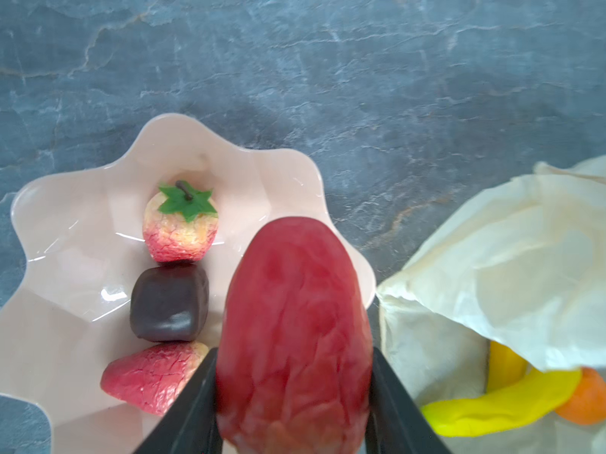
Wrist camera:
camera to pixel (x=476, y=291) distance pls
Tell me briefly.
Maybe 15.2 cm.
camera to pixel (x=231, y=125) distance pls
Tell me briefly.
Maybe 23.8 cm.
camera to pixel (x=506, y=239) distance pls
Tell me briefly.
Maybe 15.7 cm.
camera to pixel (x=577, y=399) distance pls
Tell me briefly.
Maybe 27.8 cm.
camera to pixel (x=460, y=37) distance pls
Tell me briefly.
Maybe 29.2 cm.
